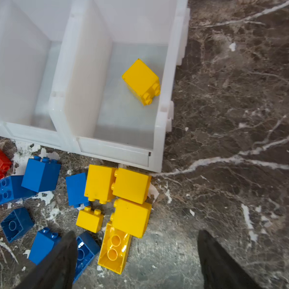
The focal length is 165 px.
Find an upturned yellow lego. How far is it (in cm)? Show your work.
Location: (113, 249)
Edges: (102, 244), (129, 251)
Apparent size = sqrt((129 - 102)^2 + (251 - 244)^2) = 28 px
Physical size ≈ 3.5 cm
Distance = focal length * physical size / apparent size = 165 * 3.5 / 28 = 20.6 cm
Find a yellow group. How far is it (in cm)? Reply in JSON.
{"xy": [131, 200], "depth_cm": 19.4}
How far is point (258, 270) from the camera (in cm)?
18.3
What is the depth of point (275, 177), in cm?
19.0
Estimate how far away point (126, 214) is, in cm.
19.3
